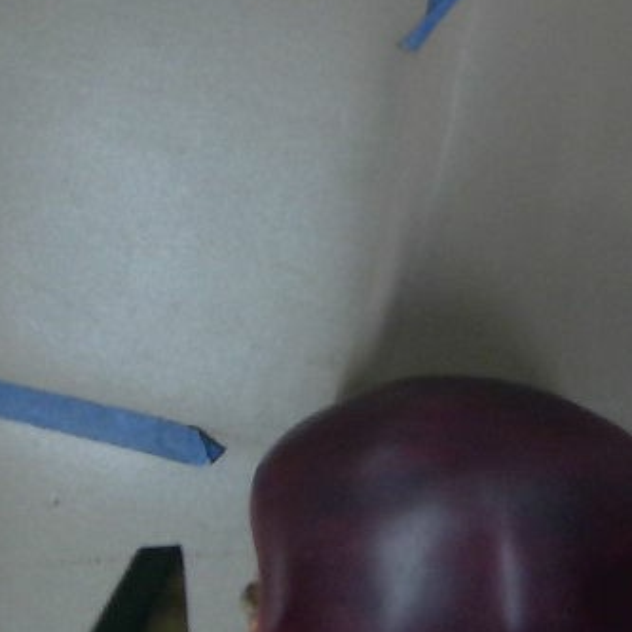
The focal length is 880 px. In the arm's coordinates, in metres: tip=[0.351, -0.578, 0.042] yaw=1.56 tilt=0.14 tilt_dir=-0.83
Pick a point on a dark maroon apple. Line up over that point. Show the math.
Dark maroon apple: pixel (469, 538)
Where the gripper would land: (448, 560)
Gap right in the image: about 0.005 m
Gap up in the image: about 0.014 m
Image right, in the arm's axes = (cos(yaw), sin(yaw)) = (cos(1.56), sin(1.56)) = (0.011, 1.000)
Image up, in the arm's axes = (-sin(yaw), cos(yaw)) = (-1.000, 0.011)
Move = gap right * image right + gap up * image up = 0.005 * (0.011, 1.000) + 0.014 * (-1.000, 0.011) = (-0.014, 0.005) m
Goal = tip + move = (0.351, -0.578) + (-0.014, 0.005) = (0.337, -0.573) m
Distance to move = sqrt((-0.014)^2 + 0.005^2) = 0.015 m
Lined up already (within 0.02 m)? 0.015 < 0.02, so yes
